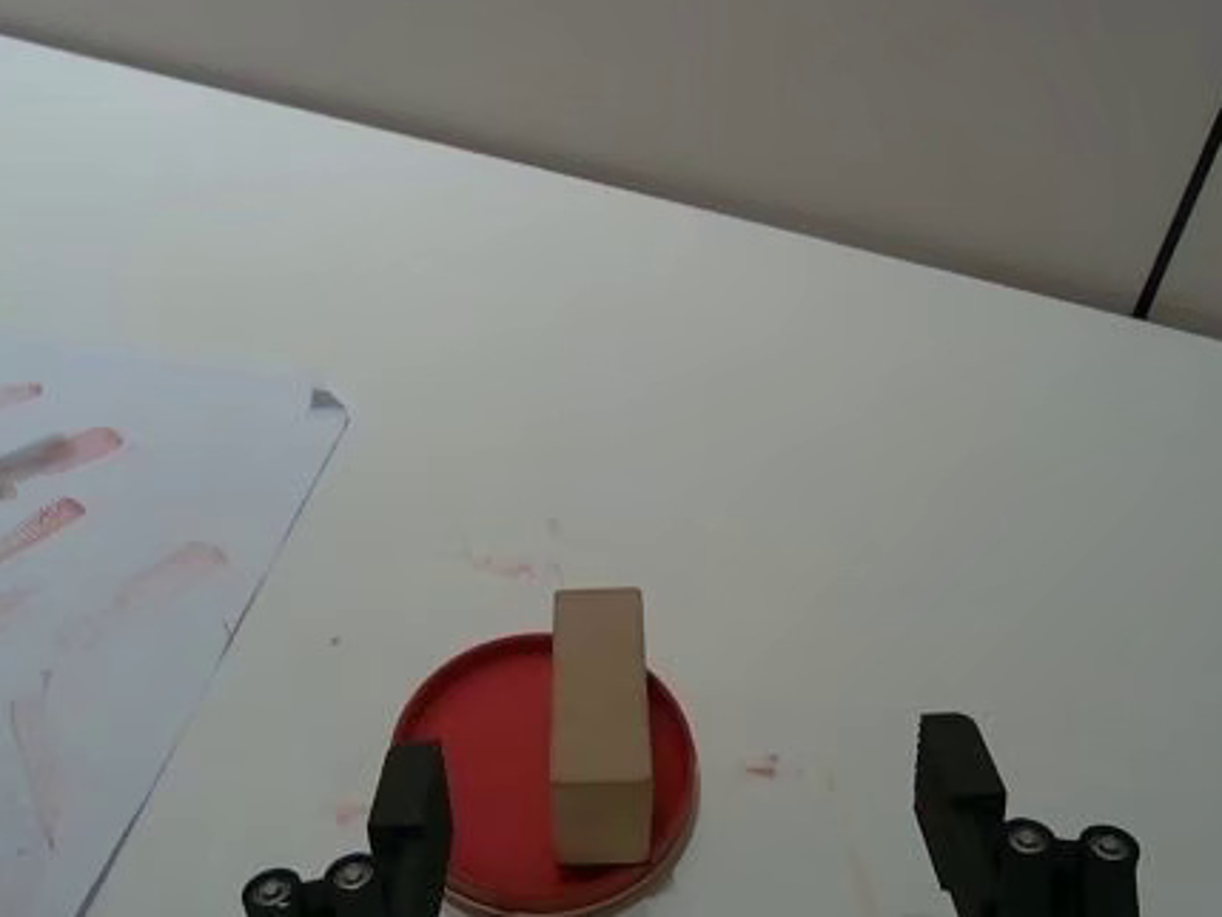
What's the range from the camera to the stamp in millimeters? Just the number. 217
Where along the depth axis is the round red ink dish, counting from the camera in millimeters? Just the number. 259
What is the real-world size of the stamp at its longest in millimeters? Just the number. 56
